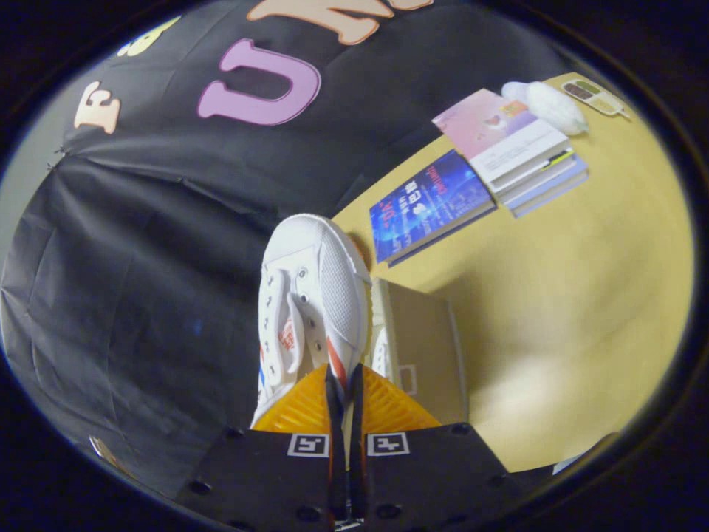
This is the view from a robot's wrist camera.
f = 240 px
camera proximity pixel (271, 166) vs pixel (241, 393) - Pixel (241, 393).
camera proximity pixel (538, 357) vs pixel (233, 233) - Pixel (538, 357).
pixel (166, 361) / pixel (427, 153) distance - 93.1 centimetres.
